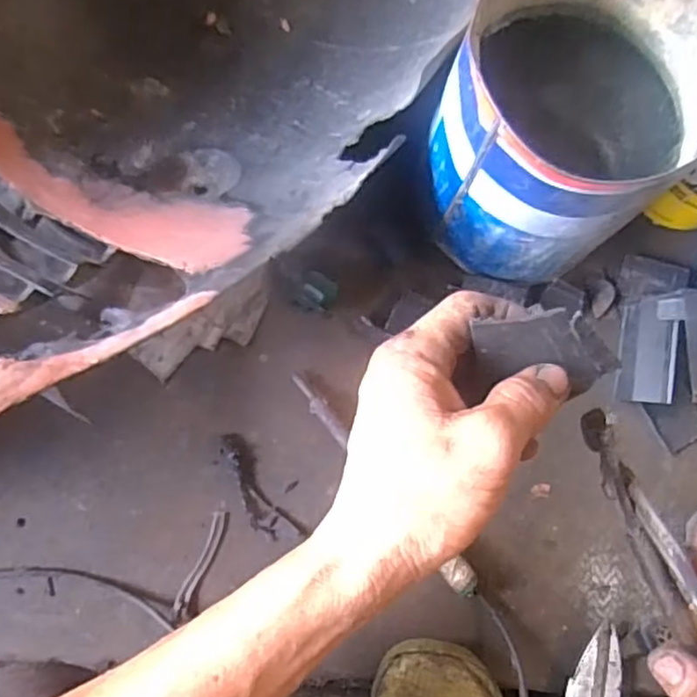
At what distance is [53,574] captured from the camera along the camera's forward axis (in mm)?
484

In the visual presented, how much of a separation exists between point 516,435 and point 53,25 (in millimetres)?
461

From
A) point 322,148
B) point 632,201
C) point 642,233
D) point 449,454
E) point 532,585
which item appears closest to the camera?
point 449,454

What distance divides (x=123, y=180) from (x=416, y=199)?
21.0cm

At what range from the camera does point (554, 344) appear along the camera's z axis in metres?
0.275

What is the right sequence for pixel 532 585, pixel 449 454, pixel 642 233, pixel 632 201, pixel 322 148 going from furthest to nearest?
pixel 642 233
pixel 532 585
pixel 322 148
pixel 632 201
pixel 449 454

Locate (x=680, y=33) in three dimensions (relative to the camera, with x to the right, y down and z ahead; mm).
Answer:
(212, -198, 443)

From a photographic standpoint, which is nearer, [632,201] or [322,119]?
[632,201]

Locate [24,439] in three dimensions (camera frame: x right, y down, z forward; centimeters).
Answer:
(-23.2, 6.8, 49.2)

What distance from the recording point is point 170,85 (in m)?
0.526

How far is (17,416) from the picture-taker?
48.9 cm

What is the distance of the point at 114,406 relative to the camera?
50.0 cm

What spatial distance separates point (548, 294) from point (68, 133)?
0.363 metres

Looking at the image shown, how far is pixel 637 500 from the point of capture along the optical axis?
0.303 m

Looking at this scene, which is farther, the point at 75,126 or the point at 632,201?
the point at 75,126

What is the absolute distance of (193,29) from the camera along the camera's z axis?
0.552 meters

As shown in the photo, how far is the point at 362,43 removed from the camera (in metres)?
0.545

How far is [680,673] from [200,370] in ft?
1.223

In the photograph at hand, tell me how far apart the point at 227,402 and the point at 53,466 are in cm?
13.2

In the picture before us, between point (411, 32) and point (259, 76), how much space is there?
11.9cm

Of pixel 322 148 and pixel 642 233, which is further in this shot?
pixel 642 233

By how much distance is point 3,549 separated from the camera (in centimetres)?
48.2

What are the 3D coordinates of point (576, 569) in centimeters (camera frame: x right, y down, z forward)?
(18.2, 17.8, 51.6)
